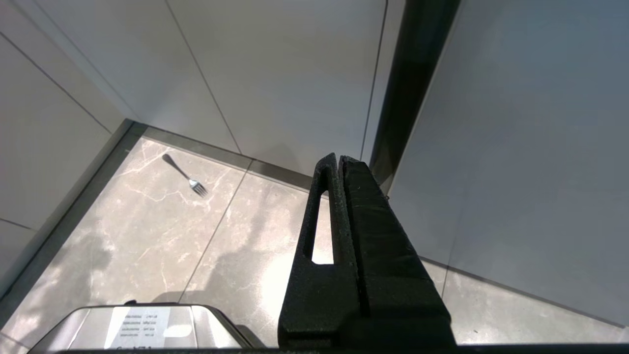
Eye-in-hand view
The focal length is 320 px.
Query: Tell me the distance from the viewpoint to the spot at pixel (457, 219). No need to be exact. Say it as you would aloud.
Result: fifty-five centimetres
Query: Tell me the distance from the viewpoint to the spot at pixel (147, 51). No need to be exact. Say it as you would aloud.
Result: fifty-nine centimetres
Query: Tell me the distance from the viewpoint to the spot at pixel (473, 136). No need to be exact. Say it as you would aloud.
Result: thirty-five centimetres
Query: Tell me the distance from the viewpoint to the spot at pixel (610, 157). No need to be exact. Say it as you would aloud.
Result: thirty centimetres
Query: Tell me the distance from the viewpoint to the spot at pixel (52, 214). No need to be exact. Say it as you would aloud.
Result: eighty-one centimetres
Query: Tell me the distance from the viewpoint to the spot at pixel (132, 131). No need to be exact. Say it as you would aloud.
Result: one hundred centimetres
